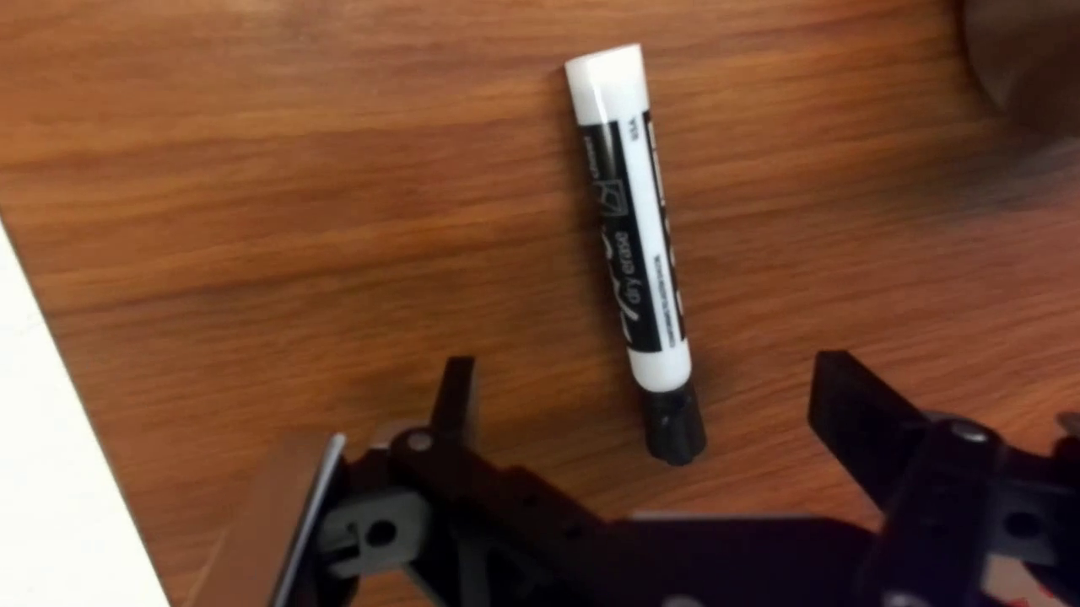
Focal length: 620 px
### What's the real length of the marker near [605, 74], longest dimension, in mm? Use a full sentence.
The overall length of the marker near [605, 74] works out to 111 millimeters.

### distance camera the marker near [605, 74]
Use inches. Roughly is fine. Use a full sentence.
In camera coordinates, the marker near [605, 74] has a depth of 5 inches.

